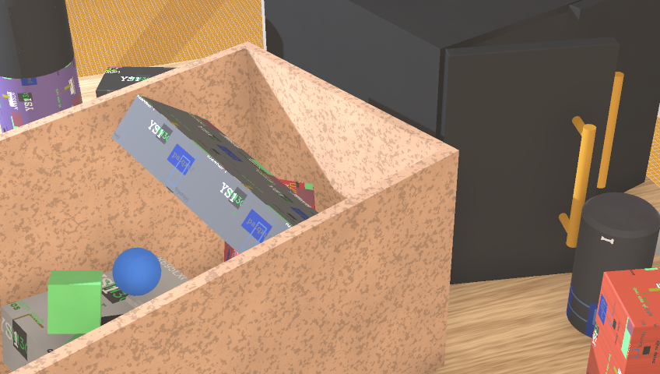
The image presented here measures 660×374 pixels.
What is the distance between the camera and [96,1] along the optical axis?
11.381ft

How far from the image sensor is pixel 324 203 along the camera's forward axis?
0.908 meters

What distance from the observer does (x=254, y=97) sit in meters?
0.929

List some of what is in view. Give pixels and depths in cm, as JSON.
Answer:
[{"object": "can", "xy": [609, 247], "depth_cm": 84.3}, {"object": "ball", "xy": [136, 271], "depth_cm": 81.5}]

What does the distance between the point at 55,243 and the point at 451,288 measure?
371 mm

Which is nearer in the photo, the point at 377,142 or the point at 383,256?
the point at 383,256

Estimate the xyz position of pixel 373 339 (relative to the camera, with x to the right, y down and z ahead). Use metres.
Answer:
(0.034, 0.119, 0.786)

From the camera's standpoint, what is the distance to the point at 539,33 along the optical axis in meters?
1.163

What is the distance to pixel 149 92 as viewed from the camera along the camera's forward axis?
85.6cm

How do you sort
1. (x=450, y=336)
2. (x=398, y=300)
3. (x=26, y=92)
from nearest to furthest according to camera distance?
(x=398, y=300), (x=450, y=336), (x=26, y=92)

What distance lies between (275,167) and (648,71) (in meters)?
0.393

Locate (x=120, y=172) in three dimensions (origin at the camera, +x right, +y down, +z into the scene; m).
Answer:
(-0.182, -0.012, 0.871)

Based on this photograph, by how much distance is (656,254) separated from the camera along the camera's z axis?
1.005m

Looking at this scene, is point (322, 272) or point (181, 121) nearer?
point (322, 272)

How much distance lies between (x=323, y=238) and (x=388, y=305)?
0.117 meters

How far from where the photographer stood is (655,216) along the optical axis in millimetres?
851

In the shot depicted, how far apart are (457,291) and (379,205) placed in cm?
27.4

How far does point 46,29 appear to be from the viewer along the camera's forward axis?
990mm
